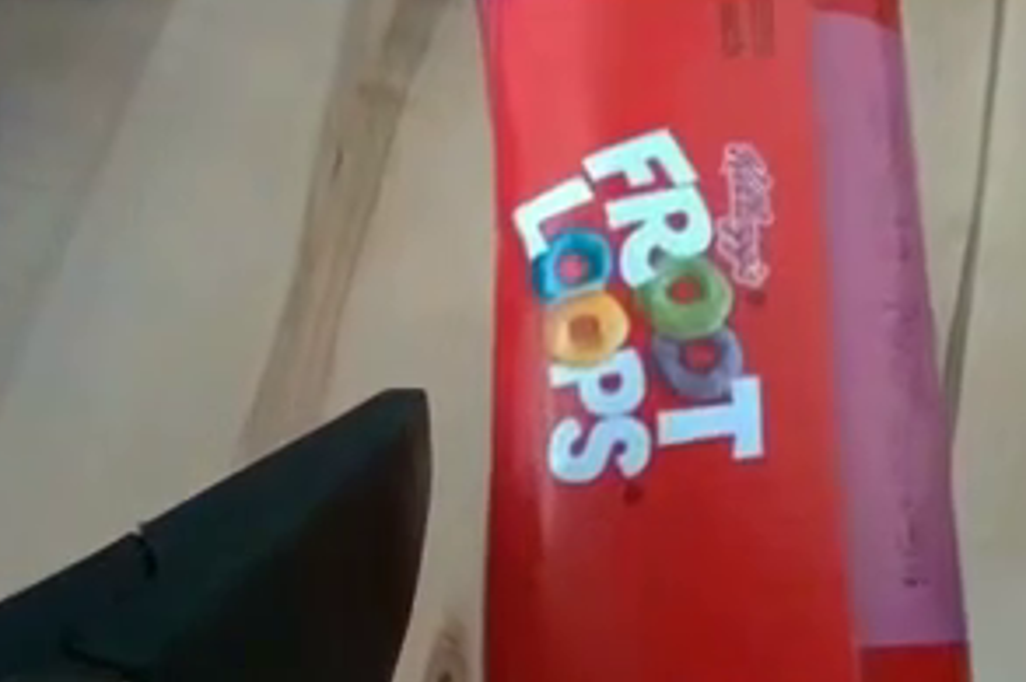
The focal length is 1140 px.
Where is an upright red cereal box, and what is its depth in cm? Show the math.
Location: (716, 463)
Edges: (492, 378), (936, 369)
Size in pixels = √((936 − 492)² + (378 − 369)²) = 444 px
Physical size ≈ 3.7 cm
Distance from the camera = focal length × physical size ÷ size in pixels = 1140 × 3.7 ÷ 444 = 9.5 cm
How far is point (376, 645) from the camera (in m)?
0.091
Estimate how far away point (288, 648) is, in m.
0.075
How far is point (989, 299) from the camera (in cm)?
23.1
